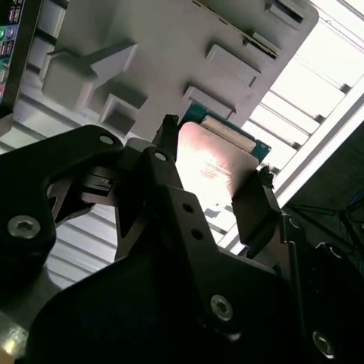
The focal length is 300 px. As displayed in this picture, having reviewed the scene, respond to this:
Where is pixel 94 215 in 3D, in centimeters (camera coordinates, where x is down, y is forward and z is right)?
(5.0, 44.6, -12.8)

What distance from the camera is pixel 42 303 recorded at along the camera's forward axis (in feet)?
0.202

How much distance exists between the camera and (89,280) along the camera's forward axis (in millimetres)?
65

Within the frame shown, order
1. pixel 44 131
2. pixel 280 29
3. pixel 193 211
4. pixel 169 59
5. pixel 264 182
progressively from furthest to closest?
pixel 44 131 → pixel 169 59 → pixel 280 29 → pixel 264 182 → pixel 193 211

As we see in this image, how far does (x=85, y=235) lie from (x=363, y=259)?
97.3 cm

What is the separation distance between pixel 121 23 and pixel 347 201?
52.51 inches

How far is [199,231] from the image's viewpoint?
0.079 metres

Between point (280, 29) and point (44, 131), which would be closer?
point (280, 29)

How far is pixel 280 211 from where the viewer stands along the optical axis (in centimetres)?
12.8

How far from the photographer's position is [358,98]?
1.042 feet

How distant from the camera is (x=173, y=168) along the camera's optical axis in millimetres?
106

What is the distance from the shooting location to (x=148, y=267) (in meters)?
0.073

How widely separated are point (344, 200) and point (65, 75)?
1.406 meters

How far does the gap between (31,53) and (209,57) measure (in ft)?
0.653

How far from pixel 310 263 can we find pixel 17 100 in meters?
0.383

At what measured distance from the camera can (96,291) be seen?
6.2 cm

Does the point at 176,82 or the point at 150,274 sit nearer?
the point at 150,274

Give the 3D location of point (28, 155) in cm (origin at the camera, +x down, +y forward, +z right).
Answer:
(-0.7, 8.4, -4.3)

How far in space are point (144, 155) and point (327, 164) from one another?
1315 mm

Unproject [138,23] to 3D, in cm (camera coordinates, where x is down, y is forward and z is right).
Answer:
(-15.9, 30.0, -4.3)

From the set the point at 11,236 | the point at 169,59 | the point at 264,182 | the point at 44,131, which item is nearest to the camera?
the point at 11,236

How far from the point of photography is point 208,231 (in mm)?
81
